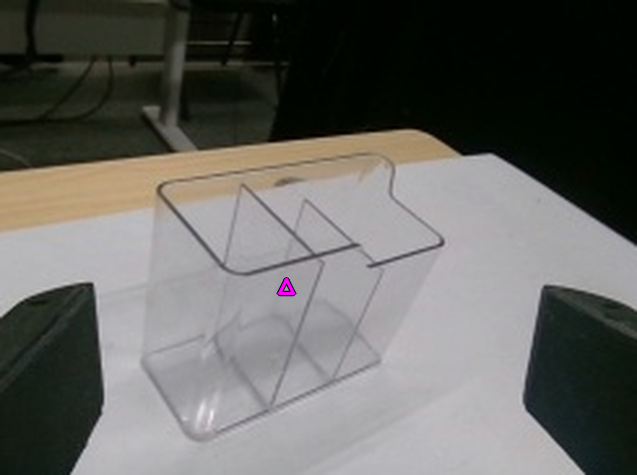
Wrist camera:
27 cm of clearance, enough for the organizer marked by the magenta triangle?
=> yes
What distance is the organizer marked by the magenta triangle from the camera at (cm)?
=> ~21.0 cm
